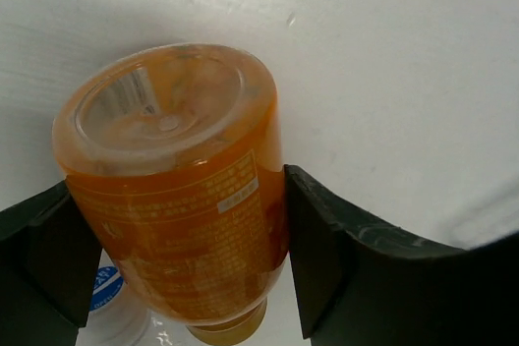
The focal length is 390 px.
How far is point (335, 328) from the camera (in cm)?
8.3
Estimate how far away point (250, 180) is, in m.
0.102
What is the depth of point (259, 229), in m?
0.112
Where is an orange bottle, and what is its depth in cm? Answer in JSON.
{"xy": [166, 140], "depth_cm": 10.8}
